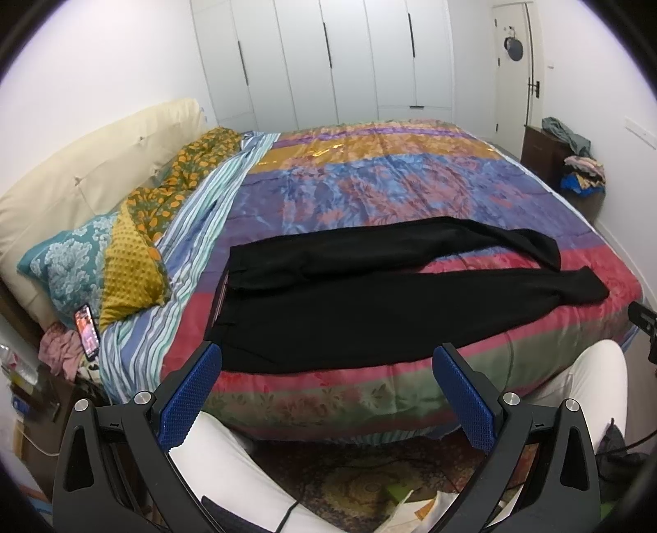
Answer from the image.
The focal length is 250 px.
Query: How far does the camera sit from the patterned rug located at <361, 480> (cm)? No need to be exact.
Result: 57
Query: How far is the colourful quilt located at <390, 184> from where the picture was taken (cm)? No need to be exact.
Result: 82
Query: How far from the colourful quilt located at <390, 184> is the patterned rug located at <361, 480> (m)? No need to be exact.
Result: 0.98
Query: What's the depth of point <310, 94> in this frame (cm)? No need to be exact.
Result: 196
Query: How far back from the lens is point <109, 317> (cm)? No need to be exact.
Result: 48
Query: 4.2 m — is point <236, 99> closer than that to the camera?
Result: Yes
